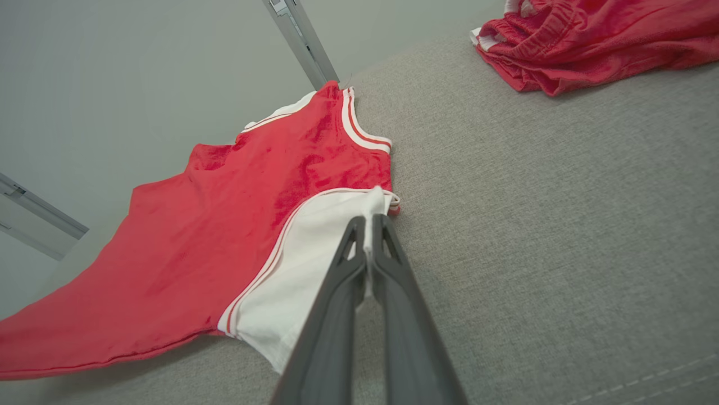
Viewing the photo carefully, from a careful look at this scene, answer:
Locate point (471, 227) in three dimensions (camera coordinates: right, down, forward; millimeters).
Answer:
(69, 16, 168)

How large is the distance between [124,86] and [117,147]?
18.3 cm

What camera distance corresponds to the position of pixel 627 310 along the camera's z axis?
0.384 feet

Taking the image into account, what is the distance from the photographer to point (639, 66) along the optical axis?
18.0 cm

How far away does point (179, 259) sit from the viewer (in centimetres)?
25.0

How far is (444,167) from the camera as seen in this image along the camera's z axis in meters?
0.20

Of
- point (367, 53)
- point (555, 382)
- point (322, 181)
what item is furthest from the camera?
point (367, 53)

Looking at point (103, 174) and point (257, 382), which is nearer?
point (257, 382)

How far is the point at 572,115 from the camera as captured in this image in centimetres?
18.6

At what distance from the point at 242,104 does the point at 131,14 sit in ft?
0.91

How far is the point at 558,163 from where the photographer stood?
0.553 feet

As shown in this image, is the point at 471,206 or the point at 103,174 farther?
the point at 103,174

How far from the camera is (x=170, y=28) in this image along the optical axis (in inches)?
23.11

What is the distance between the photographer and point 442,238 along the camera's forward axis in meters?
0.17

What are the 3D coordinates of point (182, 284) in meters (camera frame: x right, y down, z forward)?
(-0.147, 0.071, 0.227)

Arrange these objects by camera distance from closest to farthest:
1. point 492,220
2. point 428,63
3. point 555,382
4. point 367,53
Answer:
point 555,382, point 492,220, point 428,63, point 367,53

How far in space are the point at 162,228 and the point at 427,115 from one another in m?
0.32

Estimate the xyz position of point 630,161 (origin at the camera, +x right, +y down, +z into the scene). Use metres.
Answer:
(0.156, -0.022, 0.152)

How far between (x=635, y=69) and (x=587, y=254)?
0.488 ft

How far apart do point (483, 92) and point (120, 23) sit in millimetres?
751

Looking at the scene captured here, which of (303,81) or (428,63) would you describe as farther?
(303,81)

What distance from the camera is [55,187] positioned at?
2.547 ft

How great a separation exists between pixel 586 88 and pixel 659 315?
0.526 ft
